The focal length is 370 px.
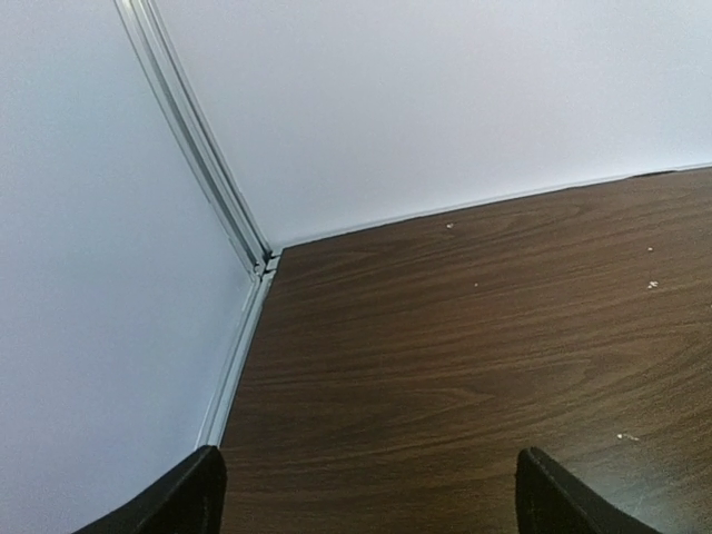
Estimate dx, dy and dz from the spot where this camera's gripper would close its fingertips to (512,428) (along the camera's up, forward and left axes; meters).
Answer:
(-0.039, 0.111, -0.089)

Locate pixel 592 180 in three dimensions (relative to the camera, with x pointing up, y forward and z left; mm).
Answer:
(116, 379, -270)

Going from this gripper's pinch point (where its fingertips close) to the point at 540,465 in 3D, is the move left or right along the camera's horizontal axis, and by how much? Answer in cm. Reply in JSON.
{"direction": "right", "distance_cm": 4.3}

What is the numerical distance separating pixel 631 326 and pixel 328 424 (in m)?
0.231

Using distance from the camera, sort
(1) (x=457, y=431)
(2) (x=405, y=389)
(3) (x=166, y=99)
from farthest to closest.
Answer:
(3) (x=166, y=99) > (2) (x=405, y=389) > (1) (x=457, y=431)

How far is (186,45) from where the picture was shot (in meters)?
0.330

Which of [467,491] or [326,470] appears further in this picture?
[326,470]

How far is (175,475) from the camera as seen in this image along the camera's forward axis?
0.072 metres

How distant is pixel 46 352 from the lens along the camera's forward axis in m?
0.181

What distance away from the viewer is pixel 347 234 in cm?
43.3

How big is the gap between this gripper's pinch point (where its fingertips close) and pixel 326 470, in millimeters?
147

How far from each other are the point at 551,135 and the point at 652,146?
149 mm

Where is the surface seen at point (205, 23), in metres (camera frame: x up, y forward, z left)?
(0.275, 0.315, 0.173)

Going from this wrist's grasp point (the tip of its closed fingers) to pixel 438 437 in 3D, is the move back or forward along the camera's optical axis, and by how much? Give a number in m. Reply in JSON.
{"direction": "forward", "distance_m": 0.124}

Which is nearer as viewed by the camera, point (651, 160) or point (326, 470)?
point (326, 470)

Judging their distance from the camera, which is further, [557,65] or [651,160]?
[651,160]

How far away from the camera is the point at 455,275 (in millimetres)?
328

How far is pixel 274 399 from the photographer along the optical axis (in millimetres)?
278

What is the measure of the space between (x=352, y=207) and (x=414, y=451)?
0.305 m

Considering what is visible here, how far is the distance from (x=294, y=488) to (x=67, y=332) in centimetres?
19.0

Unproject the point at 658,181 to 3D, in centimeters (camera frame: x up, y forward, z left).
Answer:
(11.4, 34.0, -34.7)

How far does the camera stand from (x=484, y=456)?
0.197 m

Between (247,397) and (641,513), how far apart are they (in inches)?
11.36

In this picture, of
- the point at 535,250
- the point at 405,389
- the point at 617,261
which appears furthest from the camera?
the point at 535,250

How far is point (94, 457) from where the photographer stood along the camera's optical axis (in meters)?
0.194

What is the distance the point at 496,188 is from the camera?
1.348 ft

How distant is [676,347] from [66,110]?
49.7 cm
